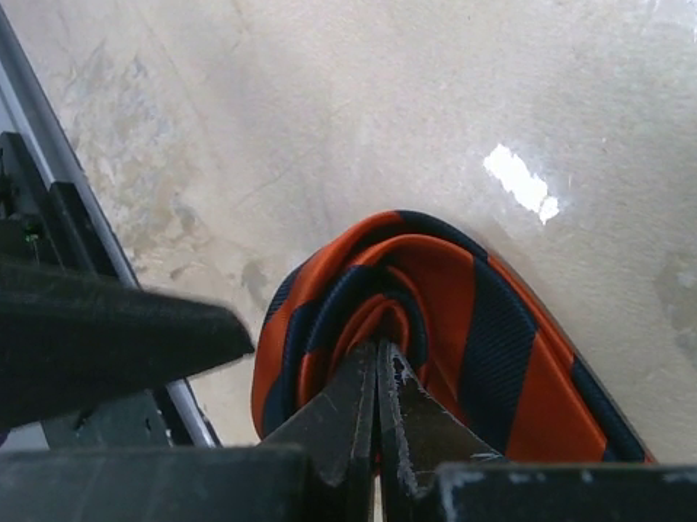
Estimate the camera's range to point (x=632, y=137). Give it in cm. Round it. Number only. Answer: 13
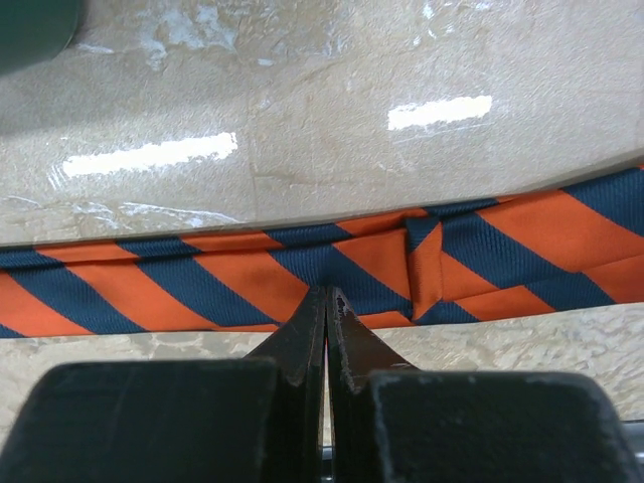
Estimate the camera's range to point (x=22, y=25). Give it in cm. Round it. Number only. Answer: 9
